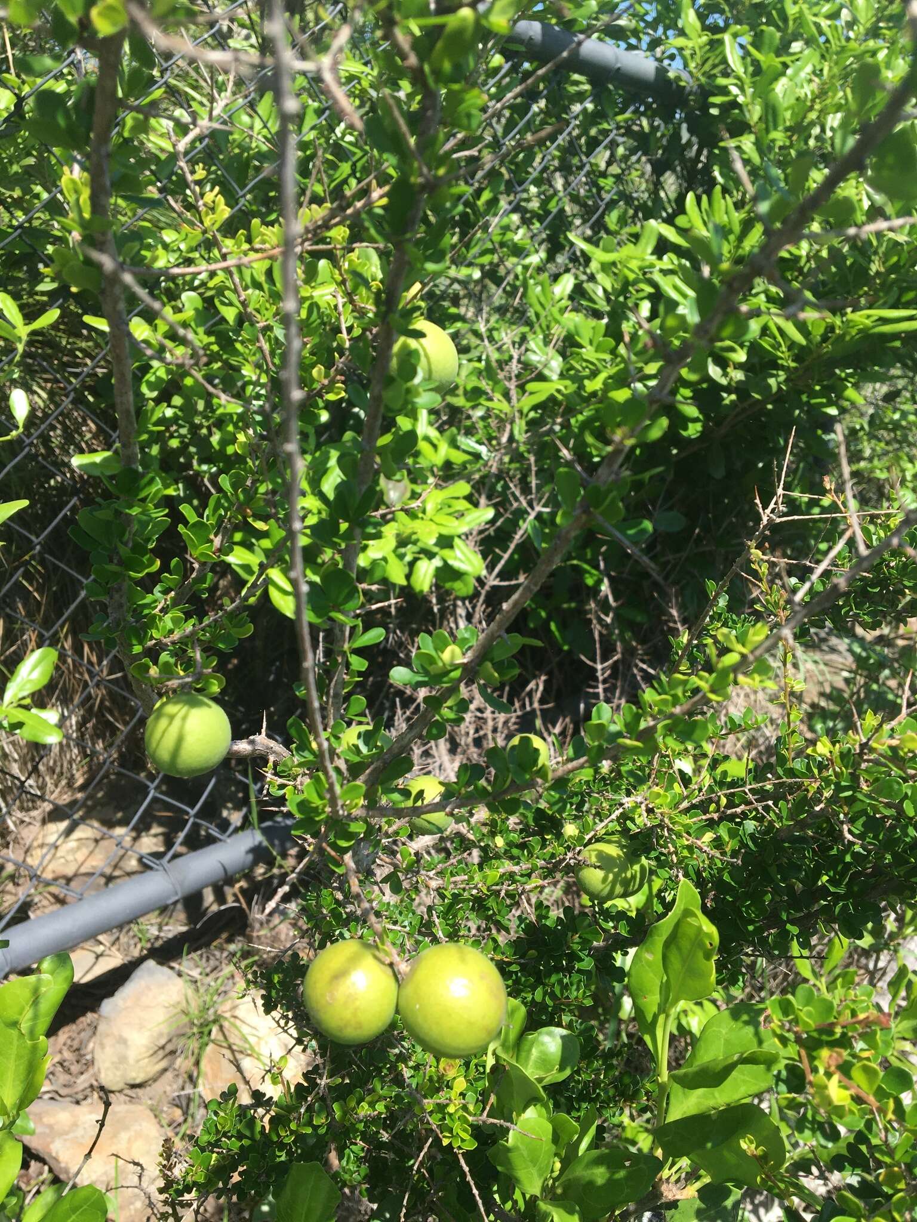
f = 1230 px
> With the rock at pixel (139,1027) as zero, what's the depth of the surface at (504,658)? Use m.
-0.54 m.
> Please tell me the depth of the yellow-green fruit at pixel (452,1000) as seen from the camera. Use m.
0.77 m.
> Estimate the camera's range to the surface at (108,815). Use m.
1.52 m.
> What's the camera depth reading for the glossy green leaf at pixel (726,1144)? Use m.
0.87 m.
